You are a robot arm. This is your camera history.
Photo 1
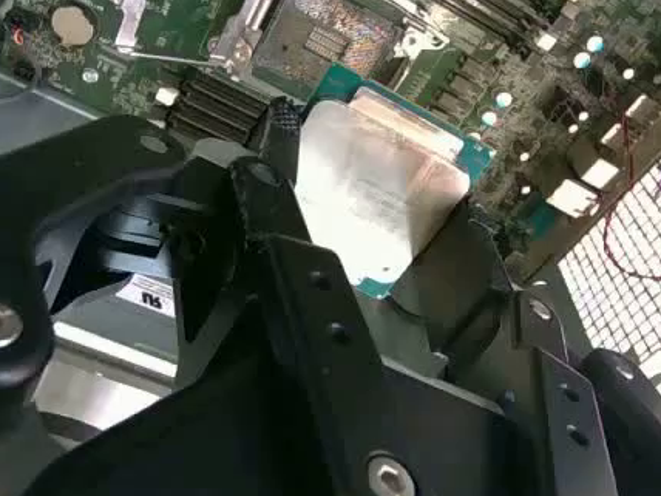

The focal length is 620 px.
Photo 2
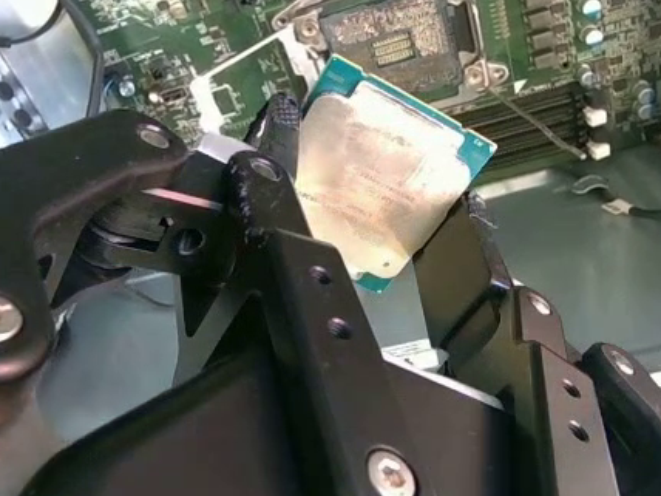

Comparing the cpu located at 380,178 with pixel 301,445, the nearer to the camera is pixel 301,445.
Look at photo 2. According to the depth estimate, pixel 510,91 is 30.5 cm from the camera.
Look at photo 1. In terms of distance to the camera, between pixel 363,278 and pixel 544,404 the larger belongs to pixel 363,278.
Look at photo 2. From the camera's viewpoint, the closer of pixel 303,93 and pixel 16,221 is pixel 16,221.
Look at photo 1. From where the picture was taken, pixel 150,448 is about 6.3 cm away.
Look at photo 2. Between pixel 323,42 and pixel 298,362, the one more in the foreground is pixel 298,362.
